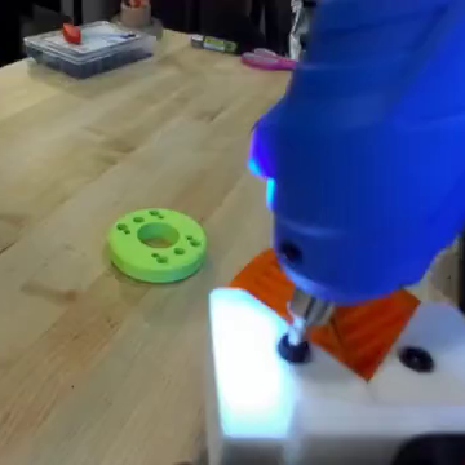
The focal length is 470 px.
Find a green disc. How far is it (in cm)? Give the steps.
Position in the image: (156, 238)
Opposite edges: (109, 245), (206, 245)
Size in pixels = 206 - 109 = 97 px
Actual size ≈ 8.5 cm
Distance = focal length × actual size / size in pixels = 470 × 8.5 / 97 = 41.2 cm
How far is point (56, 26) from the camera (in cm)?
239.4
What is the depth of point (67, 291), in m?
0.386
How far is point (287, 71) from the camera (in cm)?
87.7
